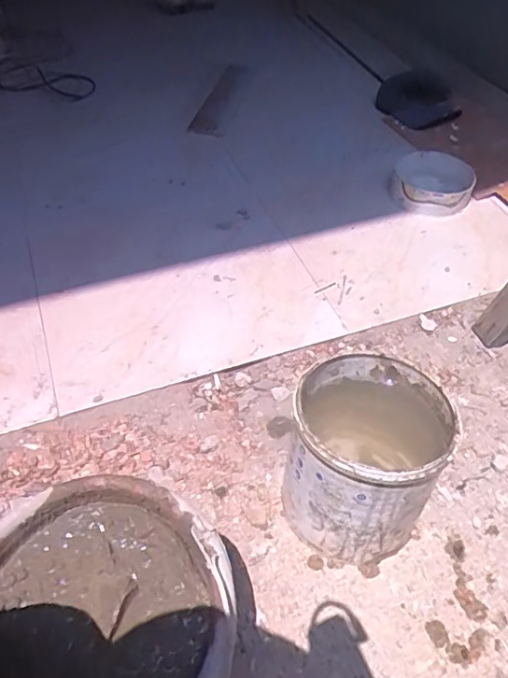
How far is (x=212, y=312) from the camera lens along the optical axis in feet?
2.993

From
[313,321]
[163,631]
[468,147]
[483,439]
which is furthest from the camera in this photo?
[468,147]

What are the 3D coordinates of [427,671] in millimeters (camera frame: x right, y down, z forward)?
(185, 356, 573)

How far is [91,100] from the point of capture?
4.009 ft

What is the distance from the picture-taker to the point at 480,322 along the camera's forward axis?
91.3 centimetres

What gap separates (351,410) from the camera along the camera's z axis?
705 mm

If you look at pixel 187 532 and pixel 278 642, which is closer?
pixel 187 532

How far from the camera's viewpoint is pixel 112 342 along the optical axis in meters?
0.894

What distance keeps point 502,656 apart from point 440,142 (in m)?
1.067

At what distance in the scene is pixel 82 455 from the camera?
2.520 ft

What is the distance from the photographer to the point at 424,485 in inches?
22.17

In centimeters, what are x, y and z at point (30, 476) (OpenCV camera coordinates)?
(-30.8, 19.0, 73.9)

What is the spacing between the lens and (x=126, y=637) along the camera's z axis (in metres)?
0.477

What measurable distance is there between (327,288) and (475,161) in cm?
54.3

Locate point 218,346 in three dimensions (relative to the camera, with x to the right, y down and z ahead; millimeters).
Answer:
(-59, 13, 879)

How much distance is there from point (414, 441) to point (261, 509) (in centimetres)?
22.0

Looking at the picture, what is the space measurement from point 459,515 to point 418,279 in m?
0.454

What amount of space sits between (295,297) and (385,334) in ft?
0.553

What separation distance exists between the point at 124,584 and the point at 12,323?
53.4 centimetres

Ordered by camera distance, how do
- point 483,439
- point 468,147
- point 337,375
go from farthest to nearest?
point 468,147 > point 483,439 > point 337,375

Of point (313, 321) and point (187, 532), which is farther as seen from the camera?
point (313, 321)

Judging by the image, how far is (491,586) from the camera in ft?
2.071

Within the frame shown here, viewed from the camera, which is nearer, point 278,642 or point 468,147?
point 278,642
